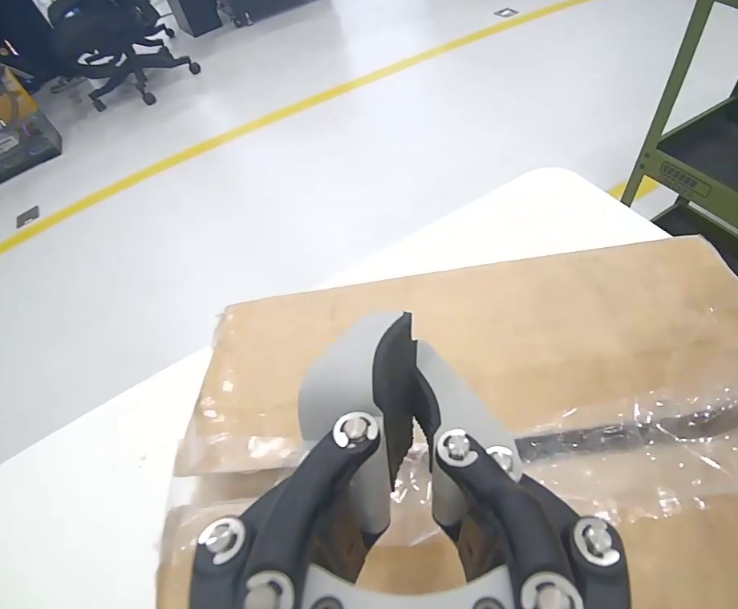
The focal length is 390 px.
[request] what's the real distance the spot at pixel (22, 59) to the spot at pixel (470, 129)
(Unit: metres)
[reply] The spot at pixel (22, 59) and the spot at pixel (470, 129) are 2.95 m apart.
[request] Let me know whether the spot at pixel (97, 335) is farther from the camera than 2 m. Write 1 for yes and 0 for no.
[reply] 0
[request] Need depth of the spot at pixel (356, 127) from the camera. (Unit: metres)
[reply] The camera sees the spot at pixel (356, 127) at a depth of 1.91 m.
